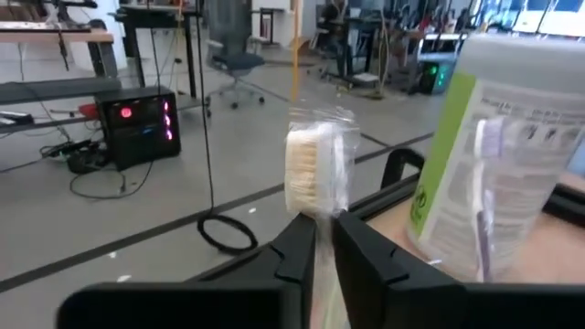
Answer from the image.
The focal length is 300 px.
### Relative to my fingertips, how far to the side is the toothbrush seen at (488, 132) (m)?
right 0.140 m

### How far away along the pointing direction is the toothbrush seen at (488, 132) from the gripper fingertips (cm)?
12.9 cm

